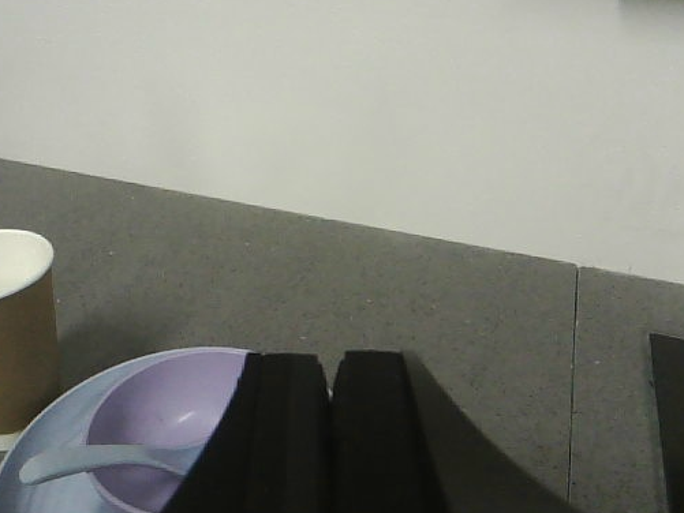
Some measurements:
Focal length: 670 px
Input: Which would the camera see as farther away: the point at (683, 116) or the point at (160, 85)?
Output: point at (160, 85)
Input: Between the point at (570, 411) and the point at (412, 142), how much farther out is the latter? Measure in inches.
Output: 6.8
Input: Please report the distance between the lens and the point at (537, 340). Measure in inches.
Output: 23.1
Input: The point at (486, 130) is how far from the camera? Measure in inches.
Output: 25.9
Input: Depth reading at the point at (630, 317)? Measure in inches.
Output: 24.4
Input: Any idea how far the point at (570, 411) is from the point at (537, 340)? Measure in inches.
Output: 3.2
